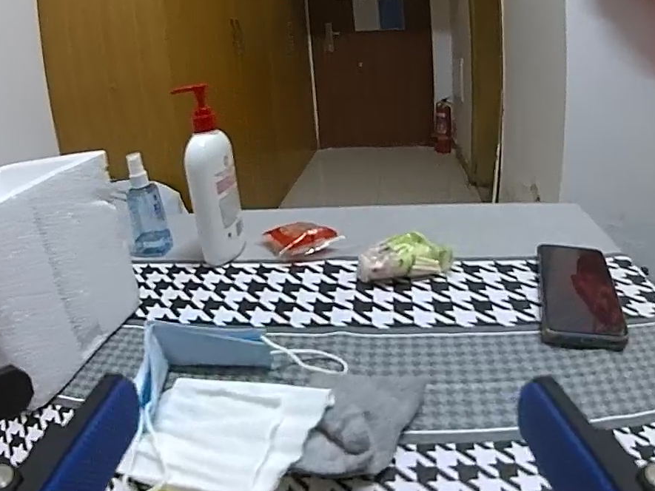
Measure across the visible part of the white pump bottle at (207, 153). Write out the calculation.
Actual size ≈ 19.7 cm
Endpoints: (196, 84), (225, 263)
Apparent size = √((225 − 196)² + (263 − 84)²) = 181 px
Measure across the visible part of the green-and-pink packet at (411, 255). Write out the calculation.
Actual size ≈ 9.5 cm
Endpoints: (358, 263), (451, 250)
Apparent size = √((451 − 358)² + (263 − 250)²) = 94 px
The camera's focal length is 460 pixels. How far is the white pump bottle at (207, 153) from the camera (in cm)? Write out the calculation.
Depth = focal length × actual size / apparent size = 460 × 19.7 / 181 = 50.1 cm
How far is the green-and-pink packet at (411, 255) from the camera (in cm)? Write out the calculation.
Depth = focal length × actual size / apparent size = 460 × 9.5 / 94 = 46.5 cm
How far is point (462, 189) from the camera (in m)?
2.838
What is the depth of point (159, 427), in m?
0.253
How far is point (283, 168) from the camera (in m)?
2.887
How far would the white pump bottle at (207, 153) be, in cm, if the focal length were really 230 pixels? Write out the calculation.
Depth = focal length × actual size / apparent size = 230 × 19.7 / 181 = 25.0 cm
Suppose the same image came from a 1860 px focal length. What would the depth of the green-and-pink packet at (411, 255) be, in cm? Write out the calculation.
Depth = focal length × actual size / apparent size = 1860 × 9.5 / 94 = 188.0 cm
